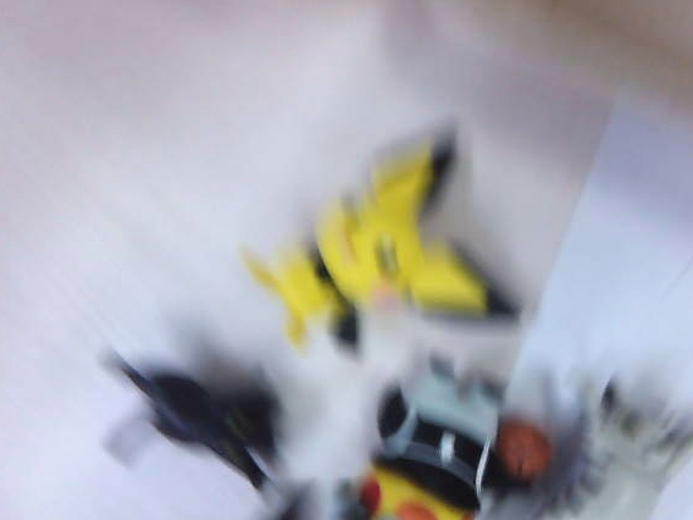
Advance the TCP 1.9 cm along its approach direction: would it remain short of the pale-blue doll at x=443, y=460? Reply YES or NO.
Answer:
YES
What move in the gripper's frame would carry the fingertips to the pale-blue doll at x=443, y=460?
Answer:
2.4 cm right, 3.5 cm down, 3.4 cm forward
